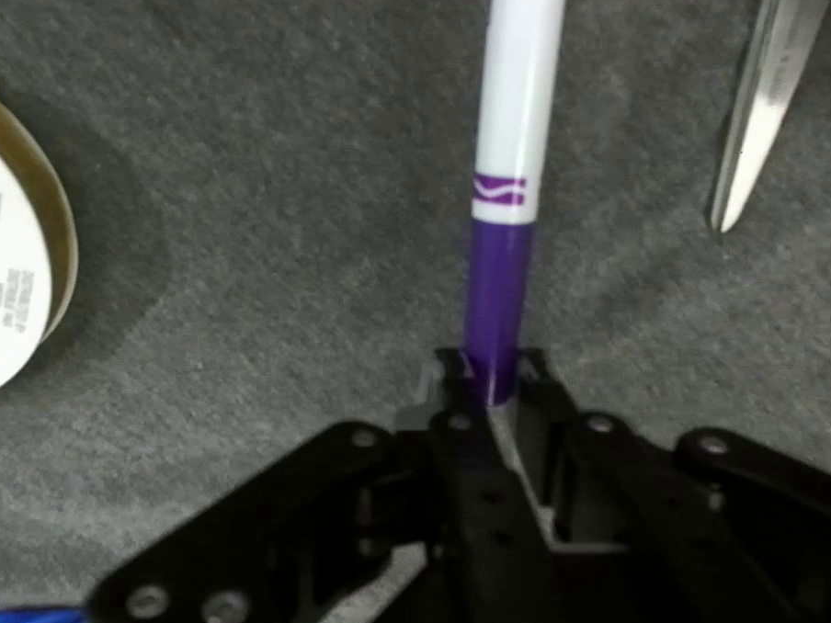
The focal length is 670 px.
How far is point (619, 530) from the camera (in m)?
0.10
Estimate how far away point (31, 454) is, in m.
0.23
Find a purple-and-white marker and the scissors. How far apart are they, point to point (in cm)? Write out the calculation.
Purple-and-white marker: pixel (523, 41), depth ≈ 12.9 cm
Scissors: pixel (768, 69), depth ≈ 17.8 cm
Offset across the image ≈ 7.7 cm
Depth offset = 17.8 − 12.9 = 4.9 cm
Distance = √(offset across the image² + depth offset²) = √(7.7² + 4.9²) = 9.1 cm
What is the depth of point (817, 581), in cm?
10.5
